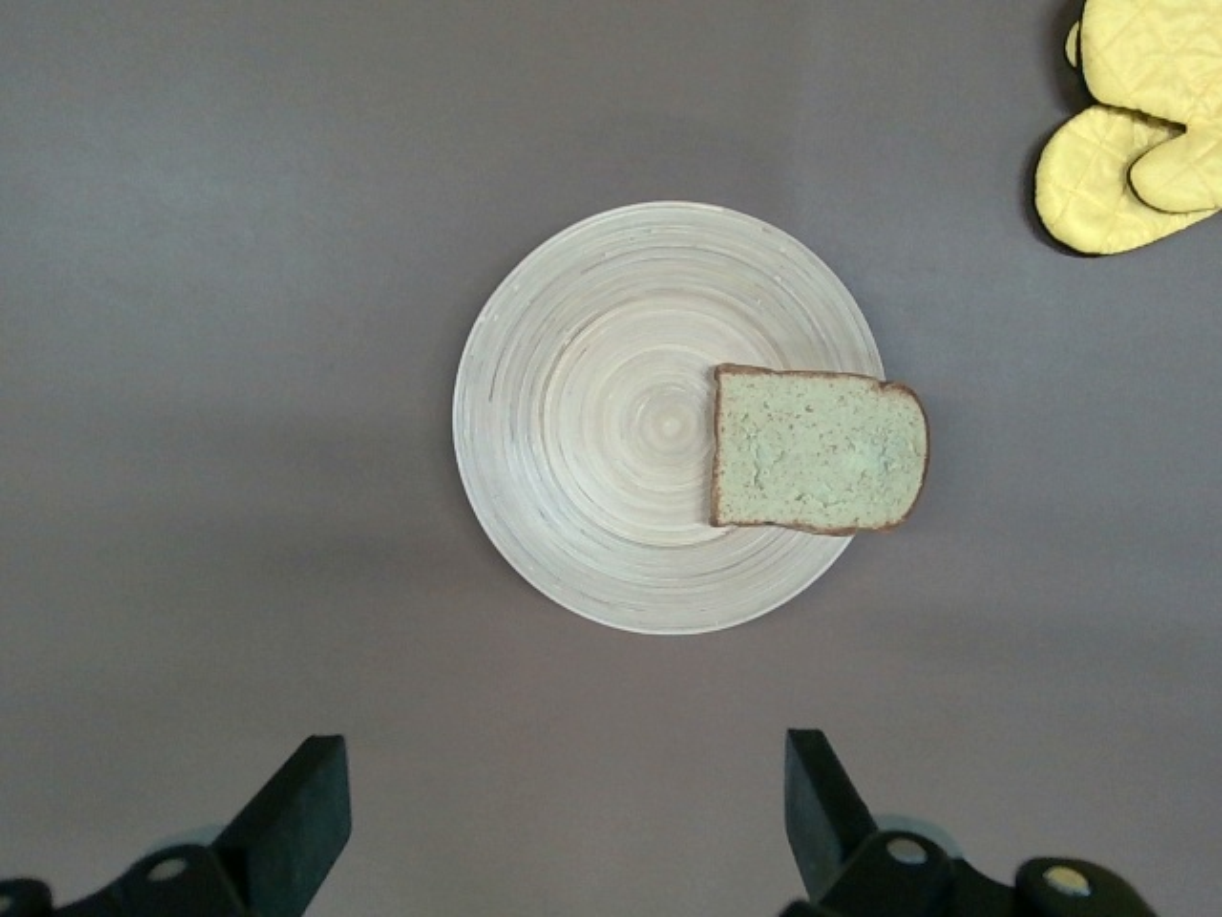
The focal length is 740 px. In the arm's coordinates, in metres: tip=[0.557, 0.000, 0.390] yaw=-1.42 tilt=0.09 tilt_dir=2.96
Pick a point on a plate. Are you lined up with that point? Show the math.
Plate: at (583, 392)
Where the gripper would land: (617, 462)
Offset right in the image ≈ -0.023 m
Offset up in the image ≈ 0.052 m
Image right, in the arm's axes = (cos(yaw), sin(yaw)) = (cos(-1.42), sin(-1.42)) = (0.150, -0.989)
Image up, in the arm's axes = (-sin(yaw), cos(yaw)) = (0.989, 0.150)
Move = offset right · image right + offset up · image up = -0.023 · (0.150, -0.989) + 0.052 · (0.989, 0.150) = (0.048, 0.031) m
New position = tip + move = (0.557, 0.000) + (0.048, 0.031) = (0.605, 0.031) m
Length of the move = √(0.048² + 0.031²) = 0.057 m
Lined up (within 0.02 m)? 0.057 ≥ 0.02, so no
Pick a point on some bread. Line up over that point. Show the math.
Bread: at (821, 453)
Where the gripper would land: (617, 462)
Offset right in the image ≈ 0.139 m
Offset up in the image ≈ 0.010 m
Image right, in the arm's axes = (cos(yaw), sin(yaw)) = (cos(-1.42), sin(-1.42)) = (0.150, -0.989)
Image up, in the arm's axes = (-sin(yaw), cos(yaw)) = (0.989, 0.150)
Move = offset right · image right + offset up · image up = 0.139 · (0.150, -0.989) + 0.010 · (0.989, 0.150) = (0.031, -0.136) m
New position = tip + move = (0.557, 0.000) + (0.031, -0.136) = (0.588, -0.136) m
Length of the move = √(0.031² + (-0.136)²) = 0.139 m
Already lined up (within 0.02 m)? 0.139 ≥ 0.02, so no
